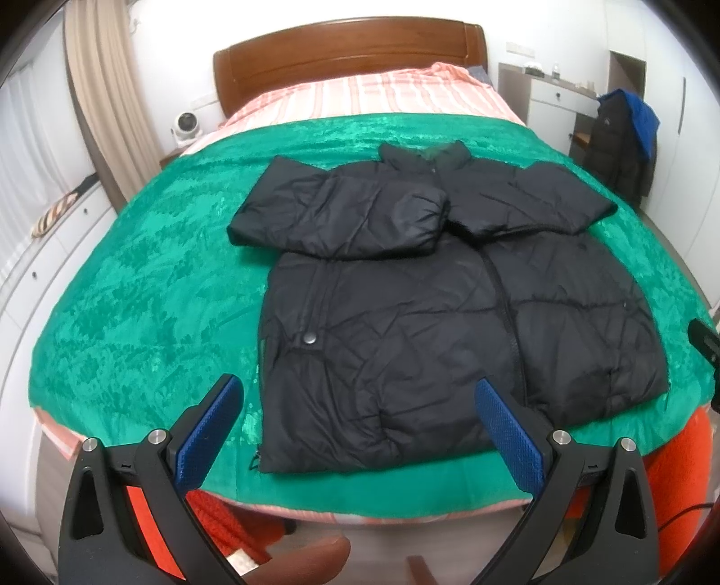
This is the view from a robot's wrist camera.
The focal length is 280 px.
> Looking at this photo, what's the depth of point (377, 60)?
About 52.3in
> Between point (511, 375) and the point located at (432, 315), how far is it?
About 3.6in
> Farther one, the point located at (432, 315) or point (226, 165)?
Point (226, 165)
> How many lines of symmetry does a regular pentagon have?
A regular pentagon has five lines of symmetry.
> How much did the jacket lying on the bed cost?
Can't tell from the photo.
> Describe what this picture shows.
A black padded jacket with its sleeves folded in lies on a green cover on a bed in a bedroom, with two black gripper fingers with blue pads in front of it.
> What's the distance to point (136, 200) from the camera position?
About 28.5in
